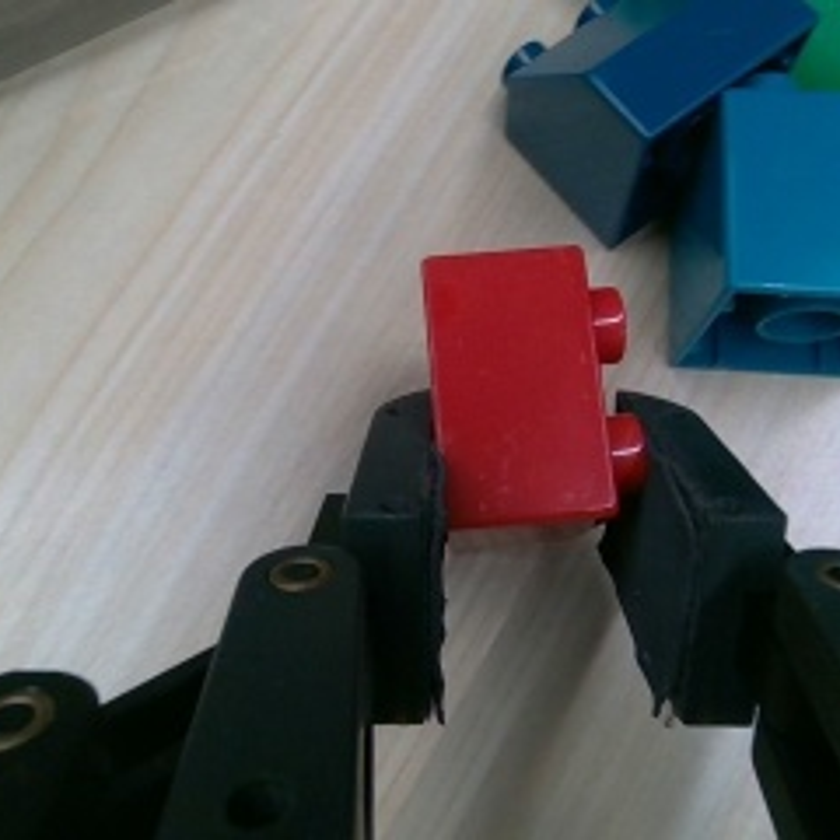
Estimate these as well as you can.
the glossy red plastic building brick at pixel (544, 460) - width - 19 mm
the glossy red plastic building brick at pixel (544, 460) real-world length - 31 mm
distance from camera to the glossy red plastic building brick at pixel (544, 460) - 85 mm
